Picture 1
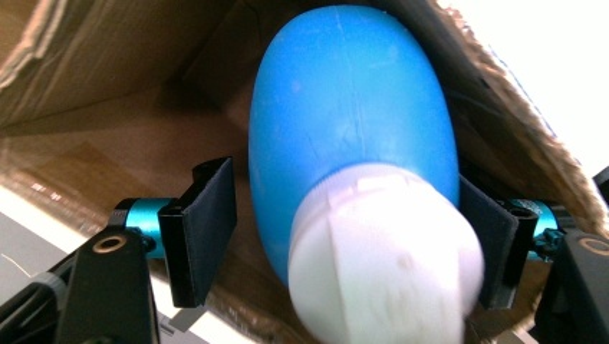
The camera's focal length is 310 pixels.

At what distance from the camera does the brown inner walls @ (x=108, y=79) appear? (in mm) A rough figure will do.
109 millimetres
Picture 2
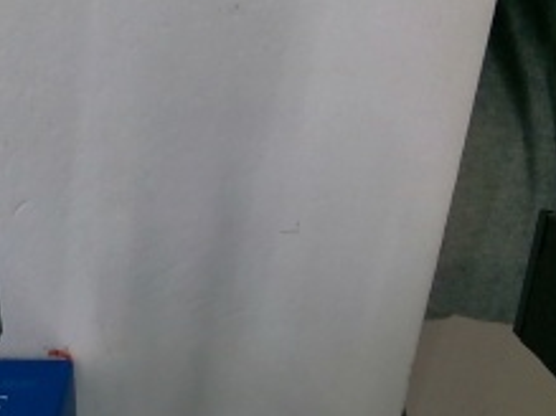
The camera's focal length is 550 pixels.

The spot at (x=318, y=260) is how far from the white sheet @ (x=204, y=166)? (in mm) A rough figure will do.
59 millimetres
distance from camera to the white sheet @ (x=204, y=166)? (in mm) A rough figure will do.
197 millimetres
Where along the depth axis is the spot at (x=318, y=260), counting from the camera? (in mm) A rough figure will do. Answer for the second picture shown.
218 millimetres
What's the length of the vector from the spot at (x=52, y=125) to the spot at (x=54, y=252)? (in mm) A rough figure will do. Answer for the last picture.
47 millimetres
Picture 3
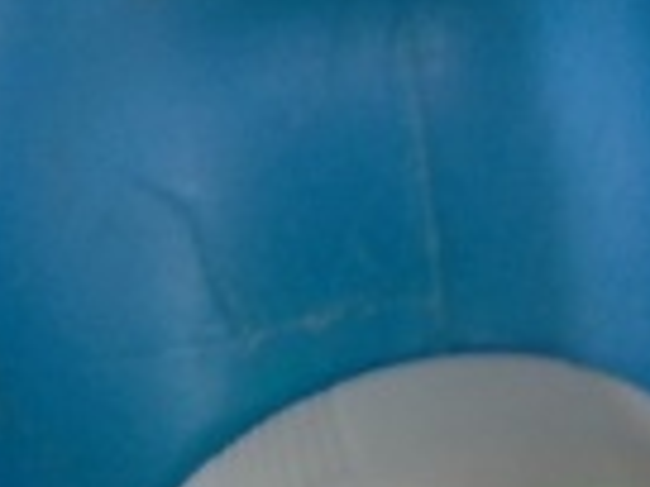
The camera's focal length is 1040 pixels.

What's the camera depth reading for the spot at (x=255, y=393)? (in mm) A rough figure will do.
74 millimetres
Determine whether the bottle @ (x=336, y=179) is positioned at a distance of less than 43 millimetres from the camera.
nope
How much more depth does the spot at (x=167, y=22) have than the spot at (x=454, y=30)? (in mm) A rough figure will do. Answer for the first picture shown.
56 millimetres
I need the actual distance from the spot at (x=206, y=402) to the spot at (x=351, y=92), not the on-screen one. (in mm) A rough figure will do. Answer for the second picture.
137 millimetres
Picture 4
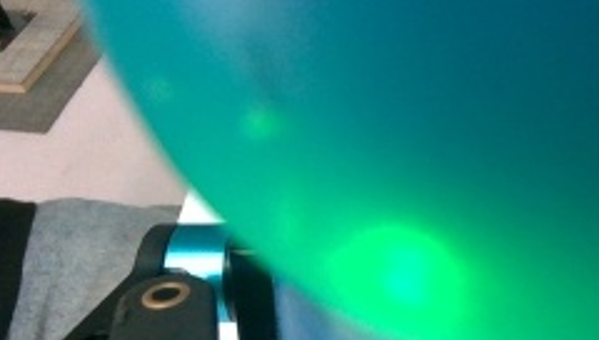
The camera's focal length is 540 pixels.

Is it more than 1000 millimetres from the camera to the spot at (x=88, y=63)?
yep
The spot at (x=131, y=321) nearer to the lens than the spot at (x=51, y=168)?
yep
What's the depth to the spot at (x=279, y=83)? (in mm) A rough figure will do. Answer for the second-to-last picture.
58 millimetres
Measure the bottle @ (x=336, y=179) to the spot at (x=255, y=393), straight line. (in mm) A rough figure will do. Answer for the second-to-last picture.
22 millimetres
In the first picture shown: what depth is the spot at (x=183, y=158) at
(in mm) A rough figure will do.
132 millimetres
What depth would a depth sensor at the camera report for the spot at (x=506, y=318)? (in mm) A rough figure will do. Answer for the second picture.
385 millimetres
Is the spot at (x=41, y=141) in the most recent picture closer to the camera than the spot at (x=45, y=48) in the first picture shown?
nope
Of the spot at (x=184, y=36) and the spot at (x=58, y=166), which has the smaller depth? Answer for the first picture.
the spot at (x=58, y=166)
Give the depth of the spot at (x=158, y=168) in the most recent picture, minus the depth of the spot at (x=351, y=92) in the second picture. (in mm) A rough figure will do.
1047 millimetres
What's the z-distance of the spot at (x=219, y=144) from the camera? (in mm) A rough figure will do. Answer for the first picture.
170 millimetres
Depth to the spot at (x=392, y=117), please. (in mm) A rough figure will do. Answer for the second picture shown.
206 millimetres
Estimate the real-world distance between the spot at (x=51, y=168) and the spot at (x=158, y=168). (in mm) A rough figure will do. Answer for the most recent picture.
237 millimetres
